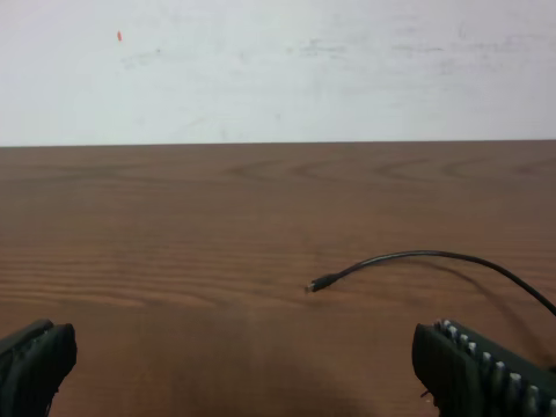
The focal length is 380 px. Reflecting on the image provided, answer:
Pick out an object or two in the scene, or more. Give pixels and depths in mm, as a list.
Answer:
- white wall [255,70]: 560 mm

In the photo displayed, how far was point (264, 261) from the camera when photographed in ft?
1.223

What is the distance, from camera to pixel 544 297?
34.3 cm

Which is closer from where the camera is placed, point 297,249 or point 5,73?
point 297,249

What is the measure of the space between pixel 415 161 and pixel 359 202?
0.152 metres

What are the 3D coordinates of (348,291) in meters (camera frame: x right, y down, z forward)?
(0.061, 0.074, 0.341)

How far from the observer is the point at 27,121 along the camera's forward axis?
58.3cm

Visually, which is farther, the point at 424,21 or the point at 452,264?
the point at 424,21

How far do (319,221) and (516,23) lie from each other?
16.00 inches

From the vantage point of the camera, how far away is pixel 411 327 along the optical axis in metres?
0.310

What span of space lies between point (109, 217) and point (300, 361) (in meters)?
0.283

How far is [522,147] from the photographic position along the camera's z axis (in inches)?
24.20

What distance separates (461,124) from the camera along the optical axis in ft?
2.033

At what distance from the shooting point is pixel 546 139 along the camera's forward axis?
2.100 feet

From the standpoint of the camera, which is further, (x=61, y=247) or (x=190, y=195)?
(x=190, y=195)

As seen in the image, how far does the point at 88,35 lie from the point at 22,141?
0.738ft

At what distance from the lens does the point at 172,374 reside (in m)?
0.265

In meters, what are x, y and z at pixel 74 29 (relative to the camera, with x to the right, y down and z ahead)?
(-0.294, -0.259, 0.517)
